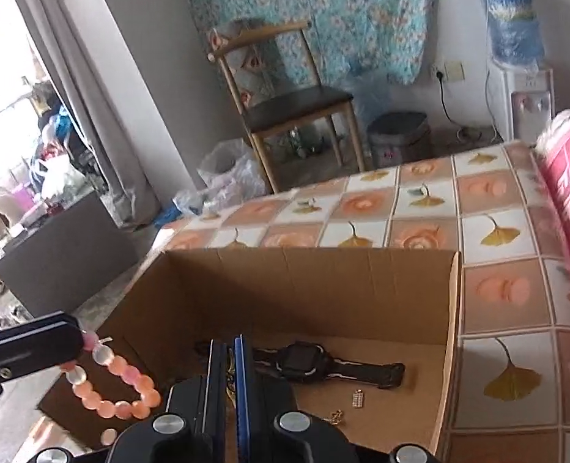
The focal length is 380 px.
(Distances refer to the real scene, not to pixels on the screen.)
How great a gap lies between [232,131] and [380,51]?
2.979 feet

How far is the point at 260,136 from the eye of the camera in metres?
1.268

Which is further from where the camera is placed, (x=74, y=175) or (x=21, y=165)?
(x=21, y=165)

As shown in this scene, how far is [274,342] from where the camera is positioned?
0.388 m

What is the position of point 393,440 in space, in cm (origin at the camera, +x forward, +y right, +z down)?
(26.0, 9.3, 16.3)

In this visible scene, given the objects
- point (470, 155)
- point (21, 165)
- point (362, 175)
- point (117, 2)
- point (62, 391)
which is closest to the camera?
point (62, 391)

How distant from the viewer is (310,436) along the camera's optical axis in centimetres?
7.2

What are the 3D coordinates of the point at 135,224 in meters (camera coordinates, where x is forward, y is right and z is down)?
(1.846, -0.772, -0.042)

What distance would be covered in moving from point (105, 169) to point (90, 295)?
0.642 m

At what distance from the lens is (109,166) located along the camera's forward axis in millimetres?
1698

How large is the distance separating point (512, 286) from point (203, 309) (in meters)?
0.348

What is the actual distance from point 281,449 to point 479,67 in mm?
1914

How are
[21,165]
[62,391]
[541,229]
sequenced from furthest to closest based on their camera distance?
[21,165], [541,229], [62,391]

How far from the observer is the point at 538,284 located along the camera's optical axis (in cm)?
32.3

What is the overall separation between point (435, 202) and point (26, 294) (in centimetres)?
149.3

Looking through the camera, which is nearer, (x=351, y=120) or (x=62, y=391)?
(x=62, y=391)

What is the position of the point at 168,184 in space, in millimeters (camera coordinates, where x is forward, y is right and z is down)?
(1818, -579, -242)

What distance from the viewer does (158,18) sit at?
1.538m

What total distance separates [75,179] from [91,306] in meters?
0.559

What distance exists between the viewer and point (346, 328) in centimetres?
35.8

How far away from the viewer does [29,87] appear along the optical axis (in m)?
2.187

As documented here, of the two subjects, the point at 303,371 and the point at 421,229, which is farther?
the point at 421,229

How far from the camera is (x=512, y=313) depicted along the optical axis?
31.4 cm
